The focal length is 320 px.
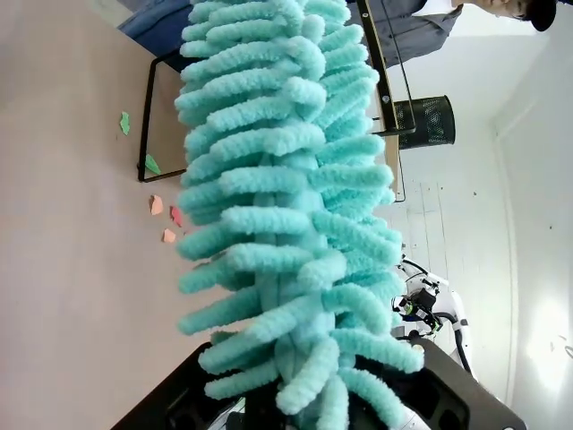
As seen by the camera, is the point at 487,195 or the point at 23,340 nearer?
the point at 23,340

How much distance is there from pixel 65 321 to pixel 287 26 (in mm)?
350

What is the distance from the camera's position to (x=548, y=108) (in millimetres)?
2083

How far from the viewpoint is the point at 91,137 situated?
34.7 cm

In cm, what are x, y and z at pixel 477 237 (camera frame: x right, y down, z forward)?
(181.7, 5.9, 283.3)

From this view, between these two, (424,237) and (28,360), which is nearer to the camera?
(28,360)

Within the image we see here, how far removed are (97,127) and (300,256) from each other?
1.324 ft

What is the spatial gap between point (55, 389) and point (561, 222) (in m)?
3.232

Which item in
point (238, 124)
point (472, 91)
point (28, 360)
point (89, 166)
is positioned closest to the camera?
point (238, 124)

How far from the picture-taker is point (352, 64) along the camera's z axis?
92 mm

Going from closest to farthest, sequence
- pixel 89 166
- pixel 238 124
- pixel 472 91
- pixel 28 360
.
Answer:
pixel 238 124 → pixel 28 360 → pixel 89 166 → pixel 472 91

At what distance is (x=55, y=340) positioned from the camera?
261 millimetres

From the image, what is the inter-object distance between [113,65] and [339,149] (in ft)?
1.503

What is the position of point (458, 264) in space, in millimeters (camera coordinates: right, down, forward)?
(1621, 321, 2872)

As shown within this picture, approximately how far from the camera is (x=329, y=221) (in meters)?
0.086

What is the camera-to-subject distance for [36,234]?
26.2 cm

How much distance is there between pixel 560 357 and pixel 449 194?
1.956 metres

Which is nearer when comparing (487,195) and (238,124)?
(238,124)

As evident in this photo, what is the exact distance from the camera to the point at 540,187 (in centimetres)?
236.7

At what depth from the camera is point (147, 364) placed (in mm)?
385

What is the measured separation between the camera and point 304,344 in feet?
0.259

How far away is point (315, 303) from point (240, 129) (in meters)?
0.052

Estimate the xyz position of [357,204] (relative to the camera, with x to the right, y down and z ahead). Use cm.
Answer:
(1.9, -0.8, 9.4)
